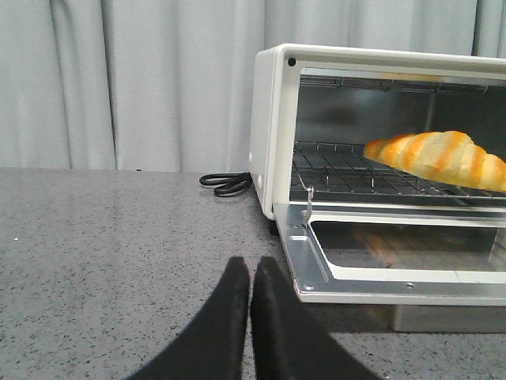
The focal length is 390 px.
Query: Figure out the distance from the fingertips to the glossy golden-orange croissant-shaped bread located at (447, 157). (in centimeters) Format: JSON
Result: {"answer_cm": 35.1}
